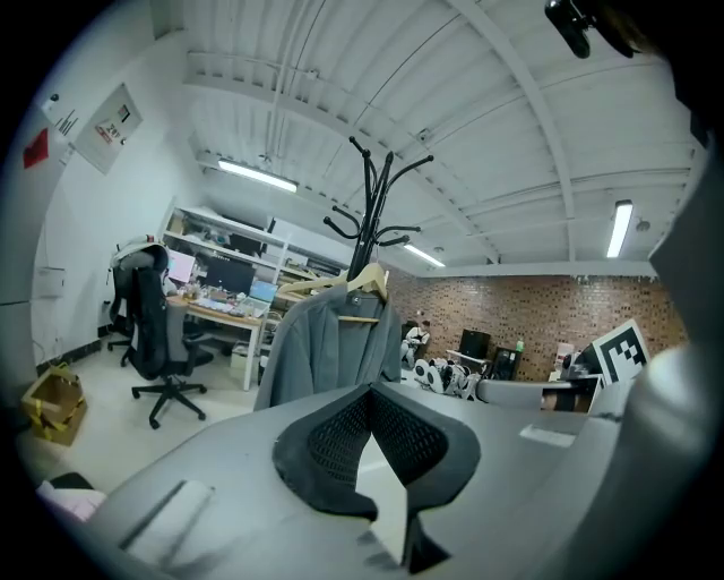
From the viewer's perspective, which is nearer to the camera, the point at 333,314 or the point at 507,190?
the point at 333,314

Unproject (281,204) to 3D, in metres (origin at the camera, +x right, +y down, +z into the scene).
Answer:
(-1.604, -1.681, 2.912)

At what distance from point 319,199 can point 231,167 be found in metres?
1.479

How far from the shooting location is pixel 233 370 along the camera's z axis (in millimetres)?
1581

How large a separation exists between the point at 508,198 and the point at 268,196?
3845 mm

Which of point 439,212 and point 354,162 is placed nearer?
point 354,162

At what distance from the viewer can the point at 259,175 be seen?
1.767m

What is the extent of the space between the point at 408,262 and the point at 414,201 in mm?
2009

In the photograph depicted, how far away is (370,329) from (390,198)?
97.28 inches

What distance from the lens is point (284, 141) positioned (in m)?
1.607

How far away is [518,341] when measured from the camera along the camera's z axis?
7.765 ft

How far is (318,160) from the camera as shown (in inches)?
74.81

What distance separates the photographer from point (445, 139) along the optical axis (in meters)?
1.222

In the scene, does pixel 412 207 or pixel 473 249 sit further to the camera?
pixel 473 249

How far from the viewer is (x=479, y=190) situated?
1.680m

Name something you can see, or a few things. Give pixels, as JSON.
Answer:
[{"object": "robe", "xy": [329, 352]}]

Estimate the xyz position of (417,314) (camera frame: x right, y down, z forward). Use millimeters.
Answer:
(1314, 562, 4068)

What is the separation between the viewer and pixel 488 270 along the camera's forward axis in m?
3.069
